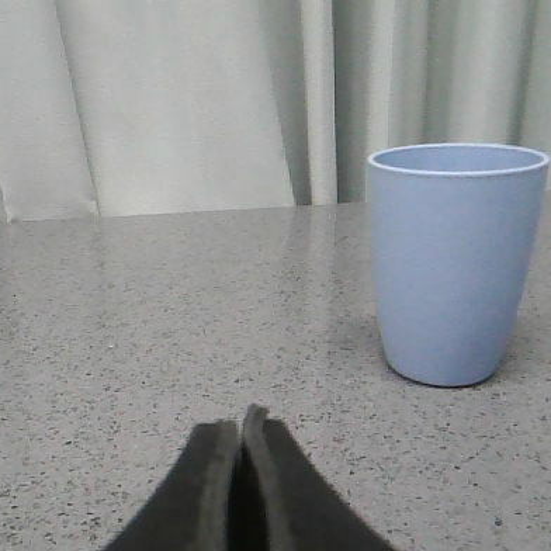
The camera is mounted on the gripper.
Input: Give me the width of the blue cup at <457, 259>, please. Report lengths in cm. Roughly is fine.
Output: ~7 cm
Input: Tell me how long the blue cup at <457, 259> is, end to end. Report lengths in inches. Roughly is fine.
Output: ~5 in
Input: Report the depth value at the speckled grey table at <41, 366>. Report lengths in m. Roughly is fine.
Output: ~0.37 m
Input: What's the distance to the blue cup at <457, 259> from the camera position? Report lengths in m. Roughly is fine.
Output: ~0.30 m
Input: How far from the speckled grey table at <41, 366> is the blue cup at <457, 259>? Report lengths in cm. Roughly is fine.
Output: ~22 cm
